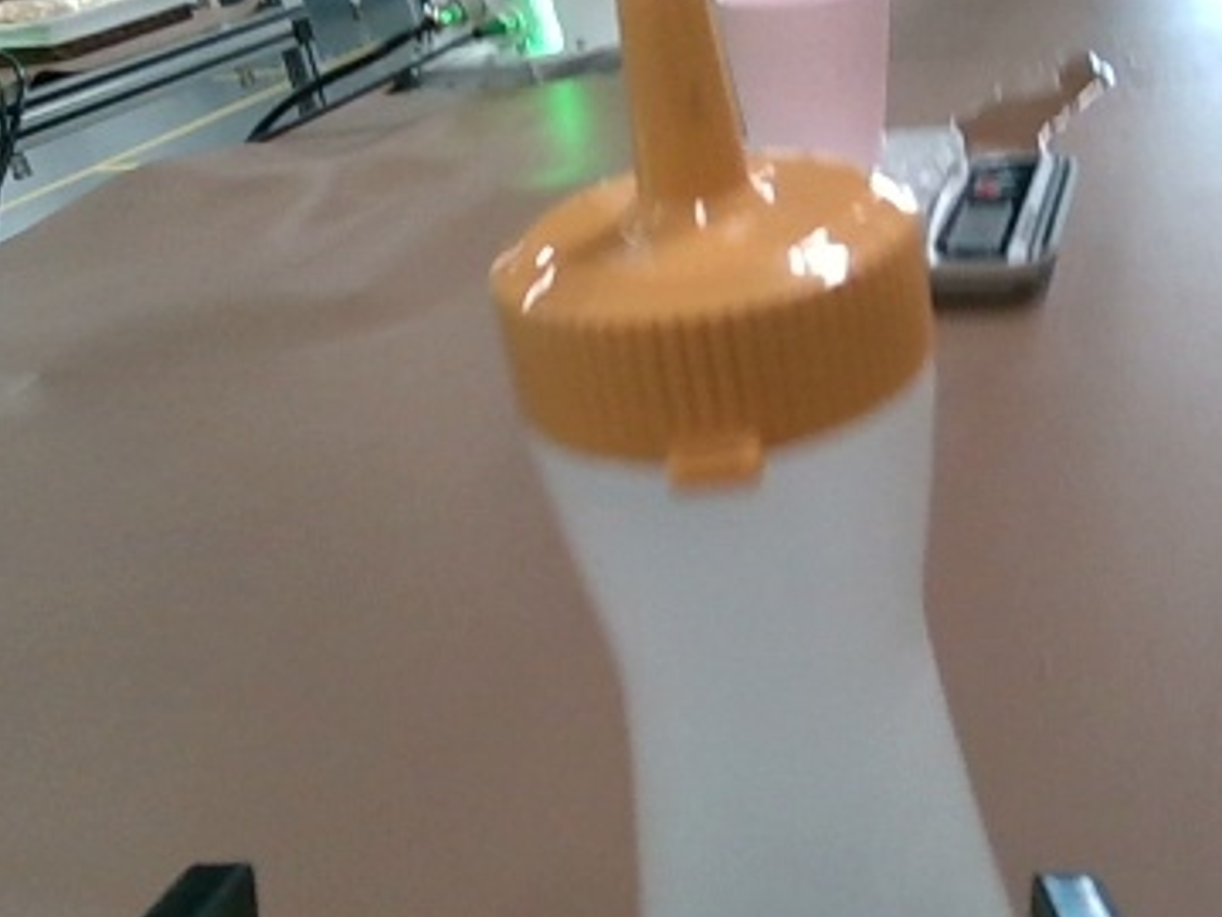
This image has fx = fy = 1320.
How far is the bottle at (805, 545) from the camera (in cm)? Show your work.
Physical span ≈ 3.7 cm
Edge pixels: (580, 575), (927, 529)
Apparent span = sqrt((927 - 580)^2 + (575 - 529)^2) = 350 px
Distance from the camera = focal length * physical span / apparent span = 1320 * 3.7 / 350 = 14.0 cm
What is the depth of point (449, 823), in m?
0.30
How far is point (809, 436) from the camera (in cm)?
11.9
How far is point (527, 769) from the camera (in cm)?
31.6
